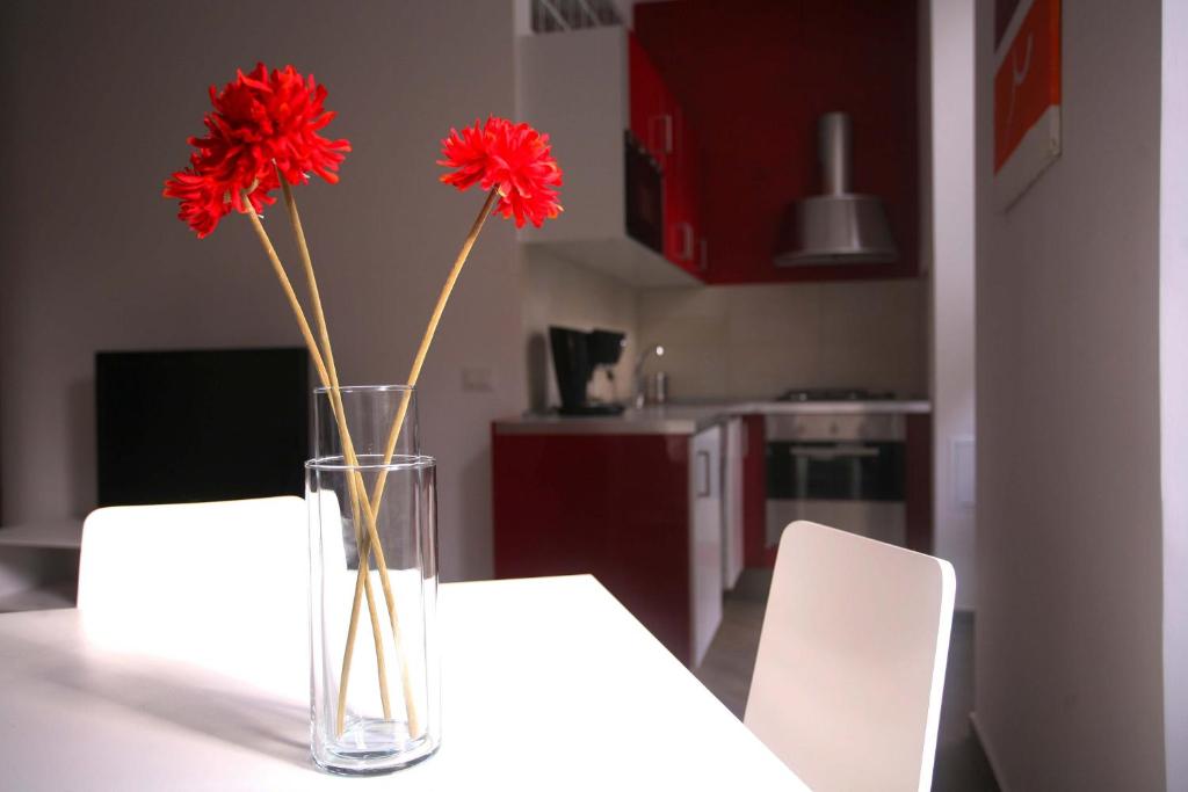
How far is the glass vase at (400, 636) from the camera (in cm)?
80.8
